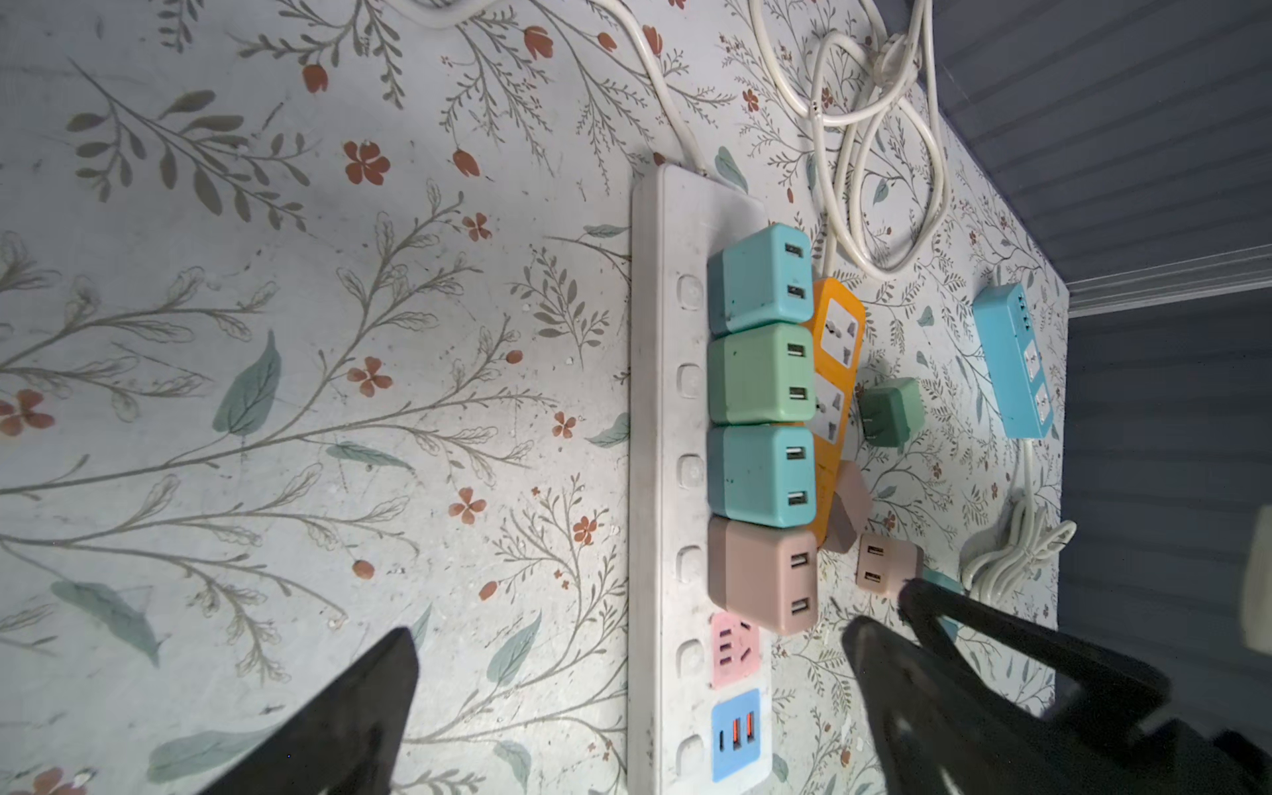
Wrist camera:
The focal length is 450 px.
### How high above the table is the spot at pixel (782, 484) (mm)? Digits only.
75

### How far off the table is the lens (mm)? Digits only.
201

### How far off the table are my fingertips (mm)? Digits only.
119

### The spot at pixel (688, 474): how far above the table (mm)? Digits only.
32

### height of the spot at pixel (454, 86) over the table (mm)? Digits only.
0

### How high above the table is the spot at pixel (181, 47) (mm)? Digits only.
0

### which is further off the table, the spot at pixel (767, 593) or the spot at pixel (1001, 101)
spot at pixel (767, 593)

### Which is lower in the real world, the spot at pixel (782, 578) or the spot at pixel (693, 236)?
spot at pixel (693, 236)

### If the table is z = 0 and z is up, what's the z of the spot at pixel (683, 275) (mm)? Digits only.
31

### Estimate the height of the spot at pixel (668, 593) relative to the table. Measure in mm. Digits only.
29

